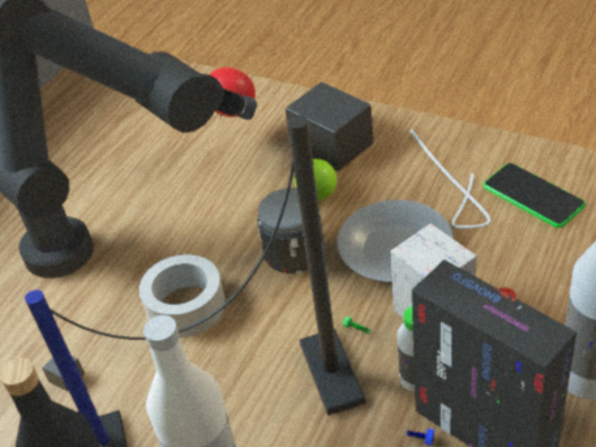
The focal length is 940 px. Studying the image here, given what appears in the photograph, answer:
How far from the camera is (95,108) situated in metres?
1.669

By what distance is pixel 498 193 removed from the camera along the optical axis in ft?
4.578

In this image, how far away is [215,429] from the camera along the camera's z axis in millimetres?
965

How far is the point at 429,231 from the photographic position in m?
1.199

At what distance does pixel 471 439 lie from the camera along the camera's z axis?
3.550 feet

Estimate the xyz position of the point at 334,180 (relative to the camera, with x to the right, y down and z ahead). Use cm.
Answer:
(5.5, -6.5, 141.2)

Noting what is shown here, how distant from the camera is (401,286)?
120.8 centimetres

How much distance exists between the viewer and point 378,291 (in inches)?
50.81

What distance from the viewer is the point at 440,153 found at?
148.8cm

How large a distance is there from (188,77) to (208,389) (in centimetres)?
40.8

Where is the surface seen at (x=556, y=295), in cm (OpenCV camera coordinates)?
(35.1, 9.7, 124.9)

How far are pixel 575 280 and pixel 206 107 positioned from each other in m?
0.506
